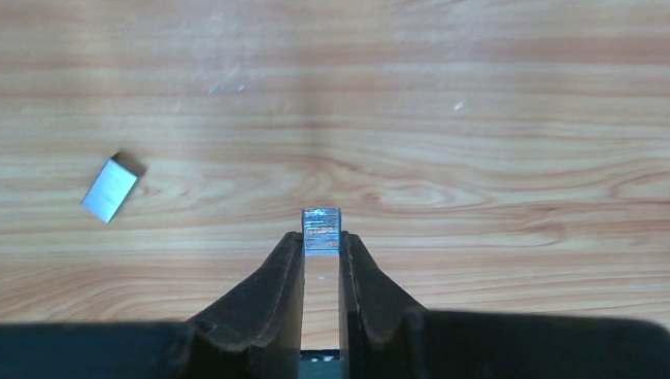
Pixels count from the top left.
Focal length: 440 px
- pixel (513, 15) distance from viewpoint: 15 centimeters
- pixel (431, 45) depth from viewpoint: 15 centimeters
- pixel (461, 122) to pixel (453, 43) straight line: 3 centimeters
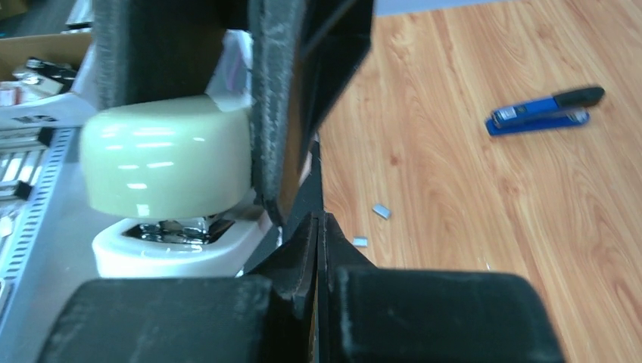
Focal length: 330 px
- pixel (138, 99) distance from viewpoint: 7 centimeters
- pixel (359, 318) depth from viewpoint: 3 centimeters
- pixel (411, 141) to pixel (447, 58) straight line: 19 centimeters
